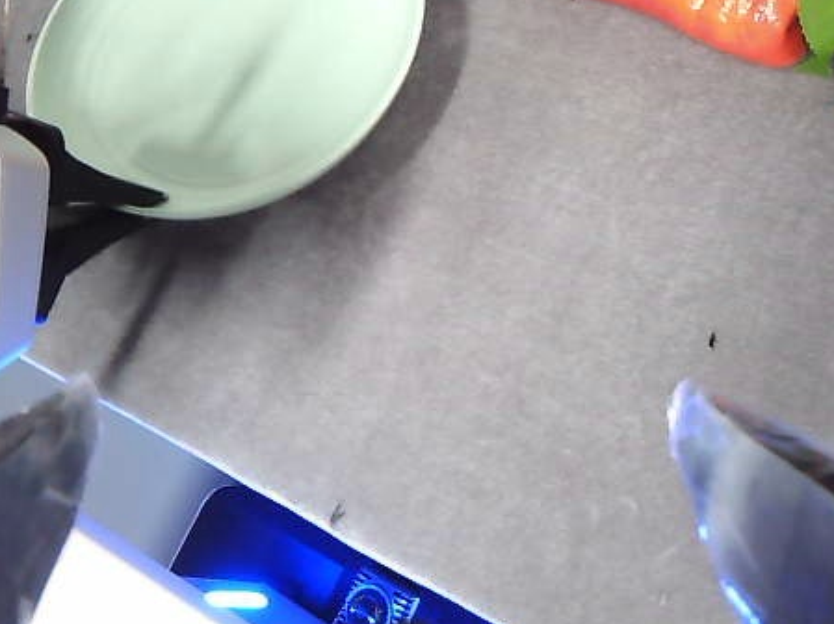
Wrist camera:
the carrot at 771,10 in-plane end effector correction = 14 centimetres right / 4 centimetres up.
